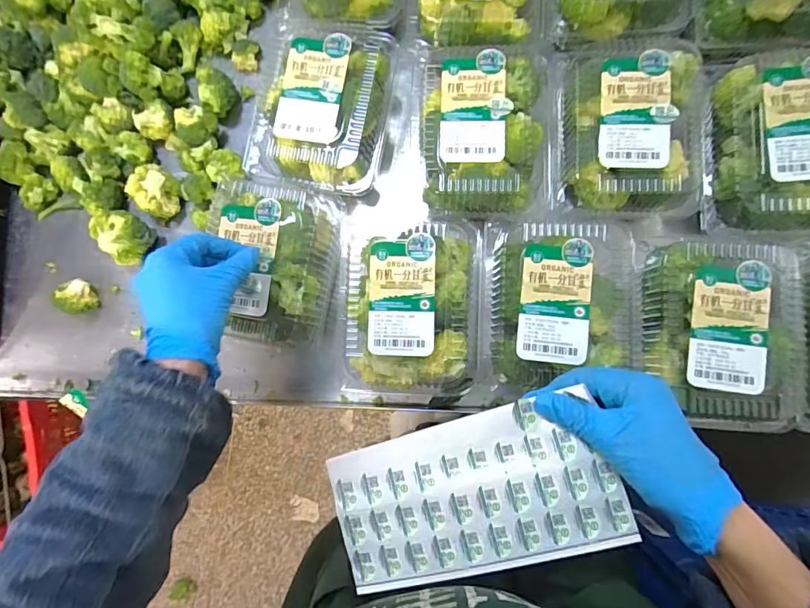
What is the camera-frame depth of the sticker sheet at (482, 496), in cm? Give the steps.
Edges: (341, 534), (618, 476)
Actual span across the line of sight ≈ 20.9 cm
Apparent span = √((618 − 341)² + (534 − 476)²) = 283 px
Focal length ≈ 480 px
Depth = focal length × actual span ÷ apparent span = 480 × 20.9 ÷ 283 = 35.4 cm
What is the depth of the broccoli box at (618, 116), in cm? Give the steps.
Edges: (626, 40), (625, 214)
Actual span across the line of sight ≈ 17.0 cm
Apparent span = √((626 − 625)² + (214 − 40)²) = 174 px
Depth = focal length × actual span ÷ apparent span = 480 × 17.0 ÷ 174 = 46.9 cm
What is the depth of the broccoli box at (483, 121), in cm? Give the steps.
Edges: (485, 47), (485, 217)
Actual span across the line of sight ≈ 16.8 cm
Apparent span = 217 − 47 = 170 px
Depth = focal length × actual span ÷ apparent span = 480 × 16.8 ÷ 170 = 47.4 cm
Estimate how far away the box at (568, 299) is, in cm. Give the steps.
Edges: (532, 220), (532, 389)
Actual span across the line of sight ≈ 16.2 cm
Apparent span = 389 − 220 = 169 px
Depth = focal length × actual span ÷ apparent span = 480 × 16.2 ÷ 169 = 46.0 cm
